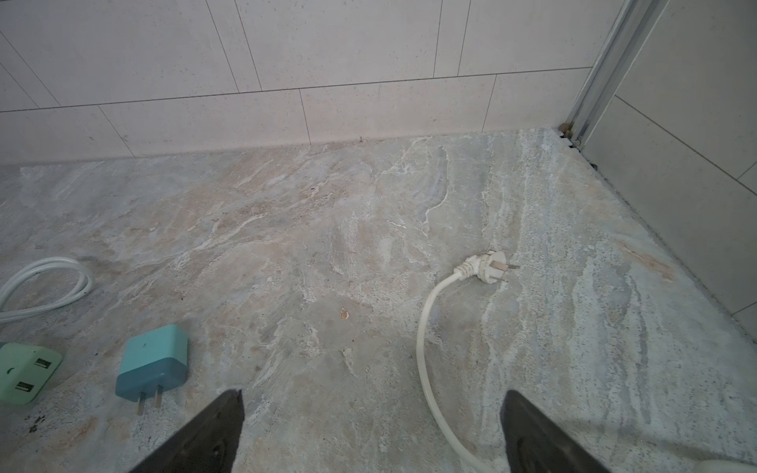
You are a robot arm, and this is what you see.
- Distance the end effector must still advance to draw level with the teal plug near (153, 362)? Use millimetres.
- 95 mm
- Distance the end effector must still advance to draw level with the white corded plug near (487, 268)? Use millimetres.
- 159 mm
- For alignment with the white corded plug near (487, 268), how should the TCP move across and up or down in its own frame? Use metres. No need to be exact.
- 0.12 m to the right, 0.04 m down
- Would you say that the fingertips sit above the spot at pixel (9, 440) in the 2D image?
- Yes
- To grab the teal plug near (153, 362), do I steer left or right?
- Left
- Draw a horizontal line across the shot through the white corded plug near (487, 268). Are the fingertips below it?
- Yes
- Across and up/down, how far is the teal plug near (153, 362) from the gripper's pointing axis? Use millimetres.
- 167 mm to the left, 81 mm down
